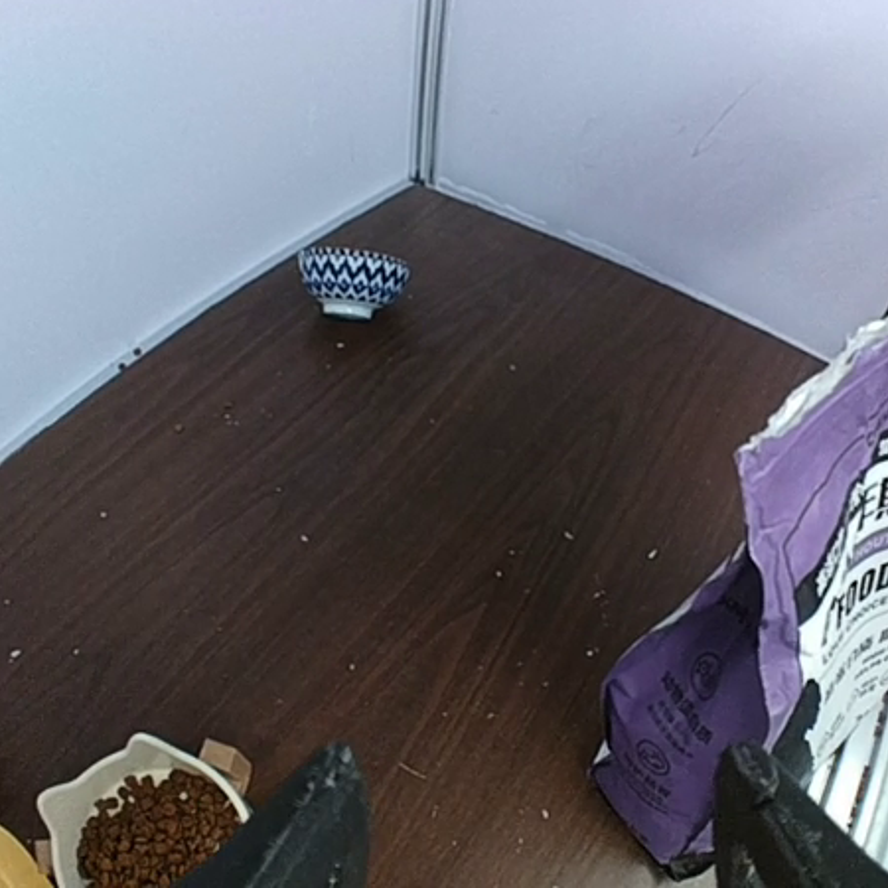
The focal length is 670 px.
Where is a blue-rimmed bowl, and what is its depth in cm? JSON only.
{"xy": [352, 285], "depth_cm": 59.7}
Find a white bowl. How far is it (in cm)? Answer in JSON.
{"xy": [68, 804], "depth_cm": 27.4}
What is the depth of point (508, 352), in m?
0.662
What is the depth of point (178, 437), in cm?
53.3
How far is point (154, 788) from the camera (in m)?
0.316
